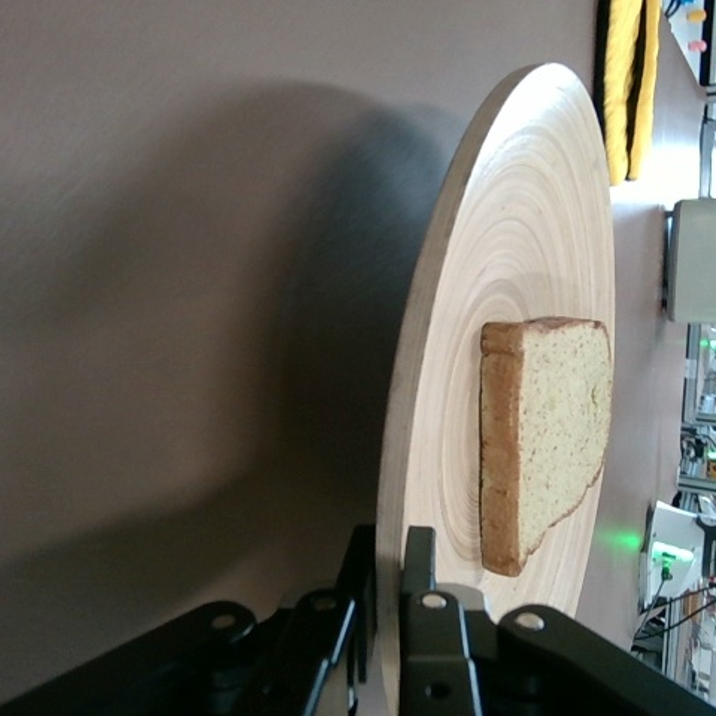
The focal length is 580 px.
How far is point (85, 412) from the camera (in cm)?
14.1
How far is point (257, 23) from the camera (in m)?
0.181
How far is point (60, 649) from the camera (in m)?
0.139
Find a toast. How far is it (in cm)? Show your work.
Location: (543, 433)
Endpoints: (545, 318), (545, 534)
Size in pixels = 534 - 318 = 216 px
Physical size ≈ 10.7 cm
Depth = focal length · physical size / size in pixels = 580 · 10.7 / 216 = 28.7 cm
